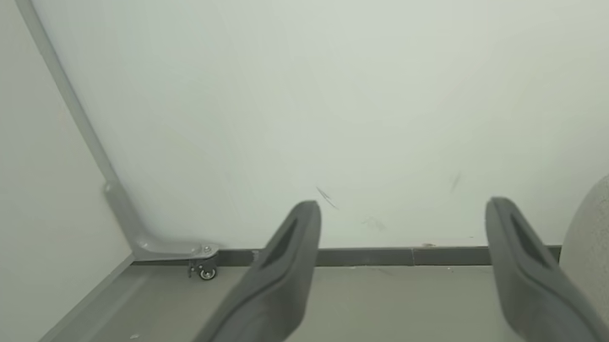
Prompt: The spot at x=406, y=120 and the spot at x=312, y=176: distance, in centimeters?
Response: 22.6

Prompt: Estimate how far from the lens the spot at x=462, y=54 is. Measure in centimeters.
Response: 65.1

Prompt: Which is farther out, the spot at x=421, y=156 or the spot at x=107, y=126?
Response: spot at x=107, y=126

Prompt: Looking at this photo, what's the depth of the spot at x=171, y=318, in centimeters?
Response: 92.8

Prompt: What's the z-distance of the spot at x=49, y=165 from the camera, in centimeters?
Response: 91.6

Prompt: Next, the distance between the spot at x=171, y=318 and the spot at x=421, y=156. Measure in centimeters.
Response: 63.3

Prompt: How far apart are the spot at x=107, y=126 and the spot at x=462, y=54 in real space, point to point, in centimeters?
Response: 73.8

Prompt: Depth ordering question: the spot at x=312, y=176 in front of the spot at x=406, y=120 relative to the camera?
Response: No

